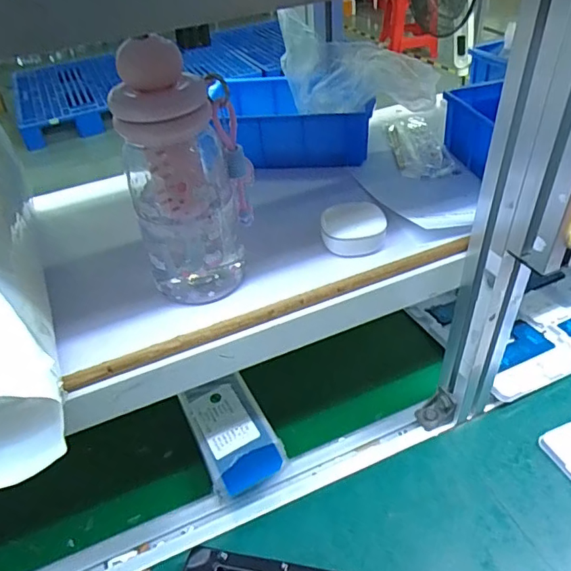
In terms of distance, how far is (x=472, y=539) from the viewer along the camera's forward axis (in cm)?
47.9

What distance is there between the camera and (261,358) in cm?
43.6

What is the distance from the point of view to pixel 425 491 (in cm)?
52.0

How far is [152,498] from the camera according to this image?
53.2cm

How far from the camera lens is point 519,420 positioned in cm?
57.3

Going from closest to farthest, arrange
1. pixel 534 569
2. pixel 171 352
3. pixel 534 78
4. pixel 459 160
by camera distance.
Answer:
pixel 534 78 < pixel 171 352 < pixel 534 569 < pixel 459 160

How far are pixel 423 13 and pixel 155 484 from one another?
1940 millimetres

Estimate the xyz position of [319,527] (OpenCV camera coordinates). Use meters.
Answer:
(0.034, 0.239, 0.500)

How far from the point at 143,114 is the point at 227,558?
38.7cm

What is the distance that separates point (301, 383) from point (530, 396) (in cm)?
27.2

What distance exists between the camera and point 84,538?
0.51 meters

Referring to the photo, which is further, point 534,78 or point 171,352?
point 171,352

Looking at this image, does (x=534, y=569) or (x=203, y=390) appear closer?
(x=534, y=569)

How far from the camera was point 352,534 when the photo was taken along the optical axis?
492 millimetres

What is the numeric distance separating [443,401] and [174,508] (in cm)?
31.5

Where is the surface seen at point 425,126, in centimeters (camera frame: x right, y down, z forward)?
(17.7, -20.1, 63.8)

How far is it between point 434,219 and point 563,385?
302mm

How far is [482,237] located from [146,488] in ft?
1.39

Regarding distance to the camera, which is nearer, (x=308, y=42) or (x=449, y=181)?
(x=449, y=181)

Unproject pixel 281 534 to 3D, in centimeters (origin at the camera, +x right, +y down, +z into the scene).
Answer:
(-0.4, 24.4, 49.5)

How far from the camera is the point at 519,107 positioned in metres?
0.35

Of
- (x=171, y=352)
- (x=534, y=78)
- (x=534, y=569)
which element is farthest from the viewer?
(x=534, y=569)

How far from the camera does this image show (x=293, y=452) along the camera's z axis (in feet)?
1.86
